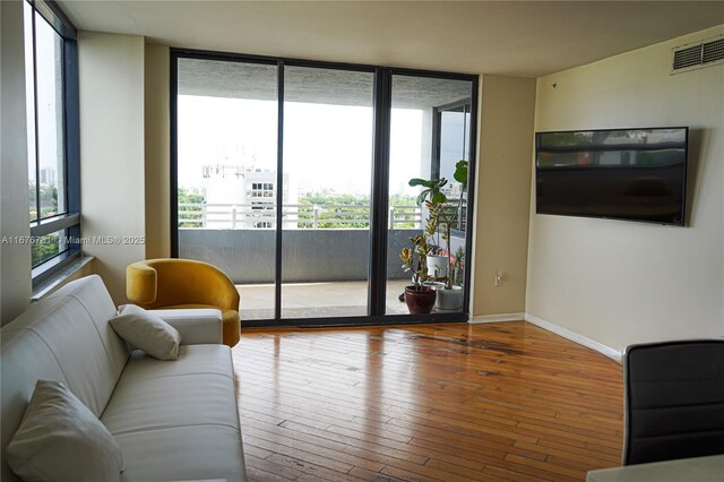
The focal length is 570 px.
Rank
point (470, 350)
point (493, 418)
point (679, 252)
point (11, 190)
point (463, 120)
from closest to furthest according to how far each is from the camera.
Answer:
point (11, 190) < point (493, 418) < point (679, 252) < point (470, 350) < point (463, 120)

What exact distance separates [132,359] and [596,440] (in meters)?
2.57

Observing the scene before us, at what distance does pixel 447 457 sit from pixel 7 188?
2.37m

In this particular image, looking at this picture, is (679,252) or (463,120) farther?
(463,120)

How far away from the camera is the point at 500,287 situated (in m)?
5.96

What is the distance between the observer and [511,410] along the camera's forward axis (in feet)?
11.8

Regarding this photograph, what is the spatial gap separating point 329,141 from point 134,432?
3829 mm

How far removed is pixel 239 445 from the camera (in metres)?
2.06

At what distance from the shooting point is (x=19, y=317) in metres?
2.13

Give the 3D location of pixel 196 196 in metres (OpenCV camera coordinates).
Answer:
(-1.51, -0.41, 5.19)

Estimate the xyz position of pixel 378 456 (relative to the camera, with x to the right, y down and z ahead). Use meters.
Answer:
(0.08, 1.11, 2.94)

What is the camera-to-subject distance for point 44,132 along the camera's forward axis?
371cm

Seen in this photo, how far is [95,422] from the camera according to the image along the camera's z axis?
1680 mm

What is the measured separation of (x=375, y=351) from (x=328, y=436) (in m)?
1.68

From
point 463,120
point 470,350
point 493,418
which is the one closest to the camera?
point 493,418

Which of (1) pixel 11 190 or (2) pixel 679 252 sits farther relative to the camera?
(2) pixel 679 252

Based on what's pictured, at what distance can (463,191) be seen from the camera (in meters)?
5.84

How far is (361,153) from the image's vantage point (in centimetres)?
560

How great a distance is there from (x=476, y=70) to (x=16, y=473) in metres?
5.07

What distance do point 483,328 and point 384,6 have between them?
3313mm

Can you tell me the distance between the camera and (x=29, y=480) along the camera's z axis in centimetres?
147

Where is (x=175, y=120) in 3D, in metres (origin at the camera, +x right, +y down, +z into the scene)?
(-1.64, -1.06, 5.04)

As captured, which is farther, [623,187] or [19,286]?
[623,187]
